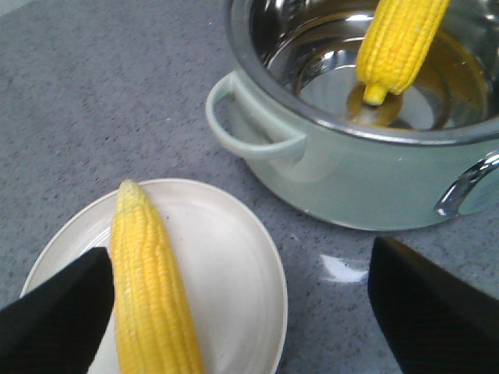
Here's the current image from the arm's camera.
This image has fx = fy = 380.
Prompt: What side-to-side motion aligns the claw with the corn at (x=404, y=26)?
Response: Right 12.7 centimetres

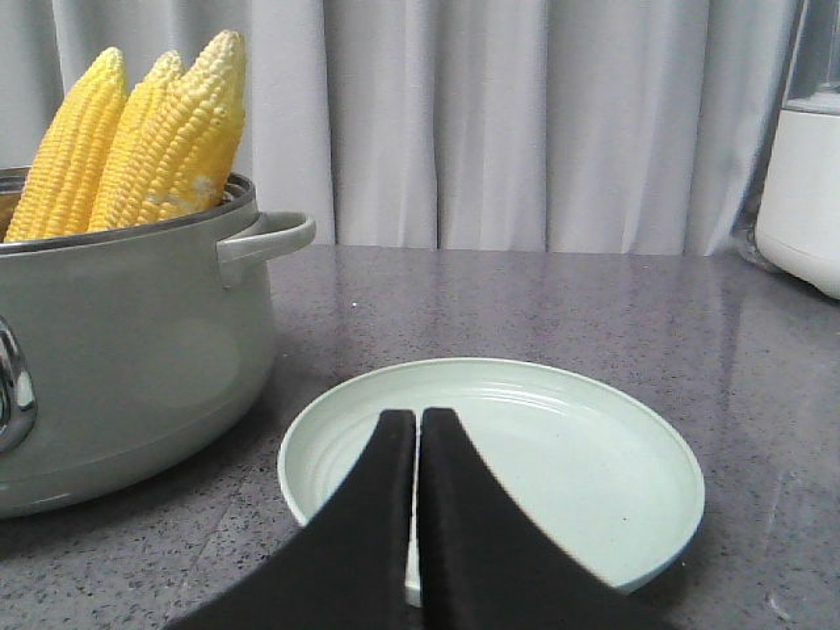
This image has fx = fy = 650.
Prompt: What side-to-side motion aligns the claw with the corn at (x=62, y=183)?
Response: Left 21.8 centimetres

